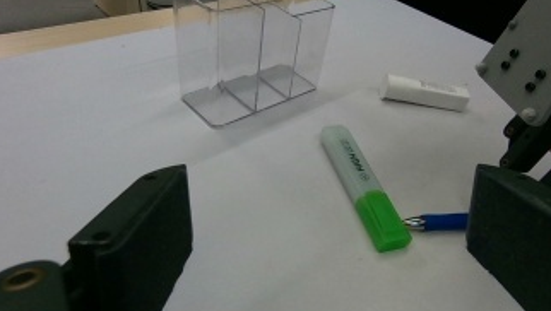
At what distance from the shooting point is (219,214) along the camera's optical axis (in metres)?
0.253

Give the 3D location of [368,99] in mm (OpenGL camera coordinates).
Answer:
(97, 58, -381)

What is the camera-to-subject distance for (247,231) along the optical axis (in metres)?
0.245

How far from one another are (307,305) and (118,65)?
300 mm

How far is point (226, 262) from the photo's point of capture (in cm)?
22.6

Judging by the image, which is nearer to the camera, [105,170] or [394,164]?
[105,170]

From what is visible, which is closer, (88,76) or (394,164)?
(394,164)

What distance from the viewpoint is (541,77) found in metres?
0.200

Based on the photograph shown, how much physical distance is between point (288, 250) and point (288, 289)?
27mm

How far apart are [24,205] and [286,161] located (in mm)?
178

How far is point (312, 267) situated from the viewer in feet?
0.749

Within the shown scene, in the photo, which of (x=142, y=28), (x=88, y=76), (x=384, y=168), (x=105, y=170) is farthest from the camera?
(x=142, y=28)

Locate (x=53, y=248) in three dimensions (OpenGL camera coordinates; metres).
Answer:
(-0.128, -0.054, -0.223)

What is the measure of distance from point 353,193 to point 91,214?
17.6 cm

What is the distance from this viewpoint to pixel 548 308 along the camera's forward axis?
6.9 cm

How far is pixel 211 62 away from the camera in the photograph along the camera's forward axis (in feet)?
0.938

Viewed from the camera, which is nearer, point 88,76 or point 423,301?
point 423,301

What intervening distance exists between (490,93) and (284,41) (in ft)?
0.886

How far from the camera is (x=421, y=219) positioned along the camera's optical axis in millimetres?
260

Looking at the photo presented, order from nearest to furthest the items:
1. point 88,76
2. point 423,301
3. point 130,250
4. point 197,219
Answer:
point 130,250, point 423,301, point 197,219, point 88,76

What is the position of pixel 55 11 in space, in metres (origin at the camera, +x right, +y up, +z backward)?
(-1.137, 0.751, -2.006)

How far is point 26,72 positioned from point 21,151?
0.374ft

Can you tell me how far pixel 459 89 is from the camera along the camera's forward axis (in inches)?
14.60
